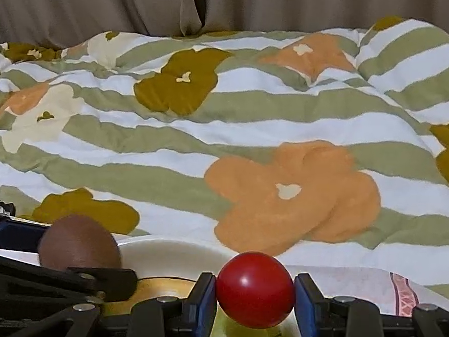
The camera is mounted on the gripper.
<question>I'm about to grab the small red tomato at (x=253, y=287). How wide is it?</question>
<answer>It measures about 1 inch.</answer>
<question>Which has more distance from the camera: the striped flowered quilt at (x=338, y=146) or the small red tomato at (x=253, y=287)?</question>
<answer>My answer is the striped flowered quilt.</answer>
